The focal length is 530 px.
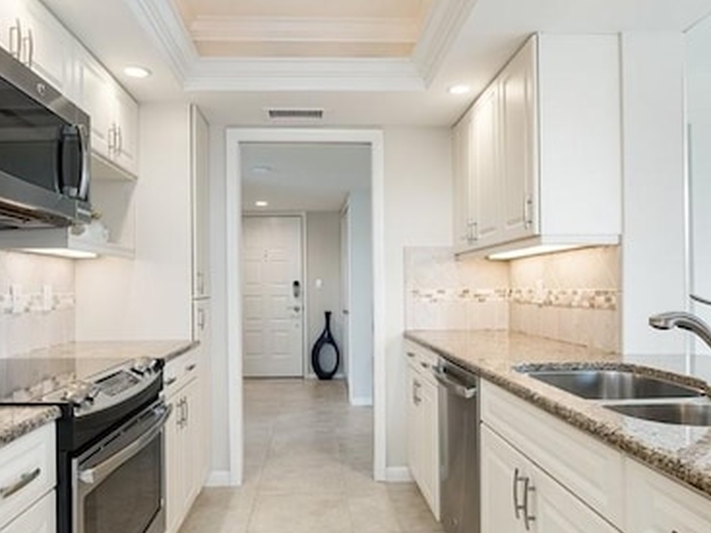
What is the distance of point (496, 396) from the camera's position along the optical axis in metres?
1.76

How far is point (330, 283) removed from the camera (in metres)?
7.44

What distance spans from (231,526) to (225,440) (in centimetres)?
67

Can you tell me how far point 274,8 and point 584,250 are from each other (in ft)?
6.35

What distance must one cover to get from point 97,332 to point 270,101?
1.56 meters

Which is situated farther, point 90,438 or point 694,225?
point 694,225

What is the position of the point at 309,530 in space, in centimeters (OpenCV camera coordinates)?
(-24, 134, 262)

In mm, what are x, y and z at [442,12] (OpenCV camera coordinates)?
(356, -1041, 2262)

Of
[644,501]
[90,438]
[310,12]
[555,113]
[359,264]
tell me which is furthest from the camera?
[359,264]

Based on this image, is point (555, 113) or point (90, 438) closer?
point (90, 438)

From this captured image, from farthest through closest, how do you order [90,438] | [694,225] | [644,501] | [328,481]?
[694,225]
[328,481]
[90,438]
[644,501]

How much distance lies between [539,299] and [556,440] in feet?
5.76

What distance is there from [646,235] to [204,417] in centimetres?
244

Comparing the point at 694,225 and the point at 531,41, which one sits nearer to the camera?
the point at 531,41

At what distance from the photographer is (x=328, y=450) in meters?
3.97

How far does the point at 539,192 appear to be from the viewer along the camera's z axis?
2.24 meters

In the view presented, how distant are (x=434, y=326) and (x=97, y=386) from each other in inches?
88.8

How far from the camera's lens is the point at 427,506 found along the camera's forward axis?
2.92 m

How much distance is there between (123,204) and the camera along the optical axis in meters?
2.89

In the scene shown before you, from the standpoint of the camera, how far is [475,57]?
2461 mm

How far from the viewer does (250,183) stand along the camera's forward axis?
5.69 meters

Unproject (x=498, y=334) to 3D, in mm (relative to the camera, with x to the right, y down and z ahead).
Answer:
(852, 414, 3199)

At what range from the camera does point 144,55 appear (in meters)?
2.36
